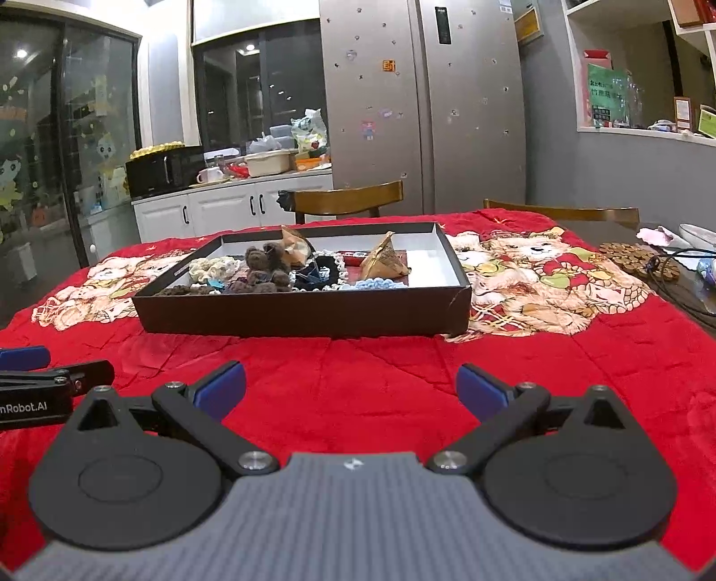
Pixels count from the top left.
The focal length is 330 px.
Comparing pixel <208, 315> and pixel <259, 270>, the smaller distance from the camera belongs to pixel <208, 315>.
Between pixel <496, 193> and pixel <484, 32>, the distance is 79.5 centimeters.
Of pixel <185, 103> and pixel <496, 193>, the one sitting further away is pixel <185, 103>.
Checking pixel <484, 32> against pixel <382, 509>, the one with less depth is pixel <382, 509>.
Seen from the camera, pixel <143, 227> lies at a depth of 188.8 centimeters.
